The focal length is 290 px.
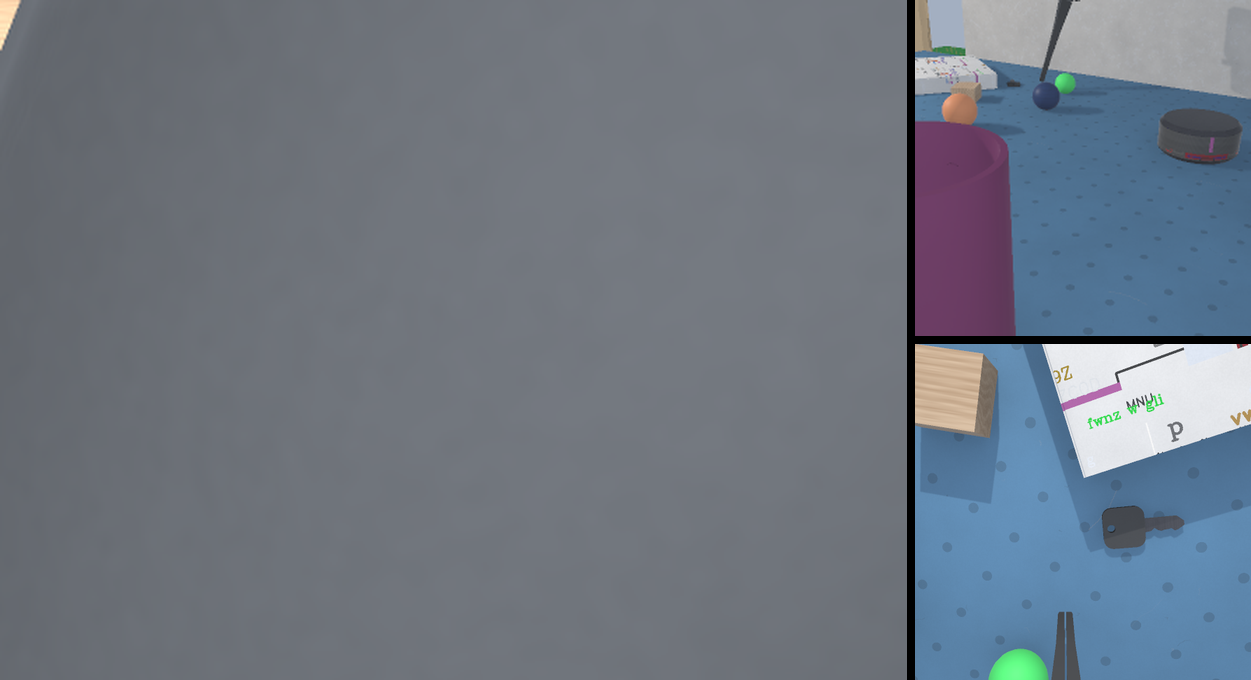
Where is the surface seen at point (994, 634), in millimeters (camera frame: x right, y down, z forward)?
(-49, 68, 156)

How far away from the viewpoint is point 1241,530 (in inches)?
5.82

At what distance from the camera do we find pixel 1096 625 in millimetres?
155

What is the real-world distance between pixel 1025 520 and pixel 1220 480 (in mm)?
99

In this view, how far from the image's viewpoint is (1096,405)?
0.118 m

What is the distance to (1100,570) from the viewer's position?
15.1 cm

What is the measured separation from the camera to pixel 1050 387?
0.139m

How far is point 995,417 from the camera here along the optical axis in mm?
141

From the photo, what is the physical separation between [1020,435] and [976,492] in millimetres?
38

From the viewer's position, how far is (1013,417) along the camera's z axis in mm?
141

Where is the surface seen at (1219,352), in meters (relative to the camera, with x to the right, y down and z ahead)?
(0.053, -0.062, 0.115)

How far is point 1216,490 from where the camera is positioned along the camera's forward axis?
14.5 cm

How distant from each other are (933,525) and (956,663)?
0.264ft

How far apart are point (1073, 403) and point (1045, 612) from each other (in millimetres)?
107

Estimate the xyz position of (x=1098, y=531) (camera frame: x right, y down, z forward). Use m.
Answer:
(0.008, 0.010, 0.148)

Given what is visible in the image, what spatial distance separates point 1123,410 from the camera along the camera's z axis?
0.388ft
